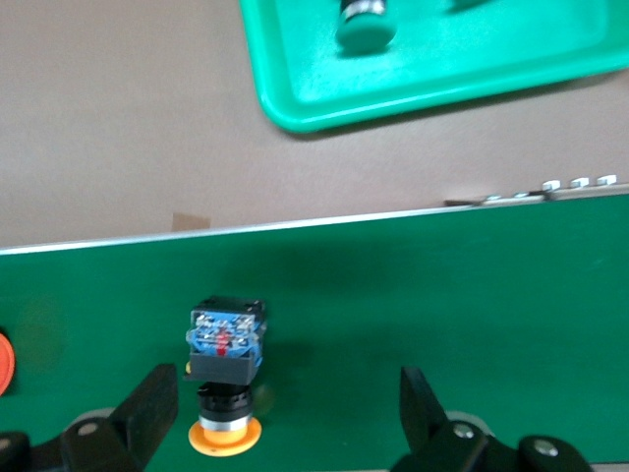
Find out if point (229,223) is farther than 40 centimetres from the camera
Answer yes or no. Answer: No
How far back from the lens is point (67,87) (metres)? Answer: Around 0.283 metres.
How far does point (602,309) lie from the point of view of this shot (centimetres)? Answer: Its depth is about 20.4 centimetres.
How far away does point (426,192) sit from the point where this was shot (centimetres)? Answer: Point (426,192) sits about 27.1 centimetres away.
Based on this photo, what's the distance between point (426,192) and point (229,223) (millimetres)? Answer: Roughly 146 millimetres.
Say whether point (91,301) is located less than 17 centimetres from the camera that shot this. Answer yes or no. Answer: No
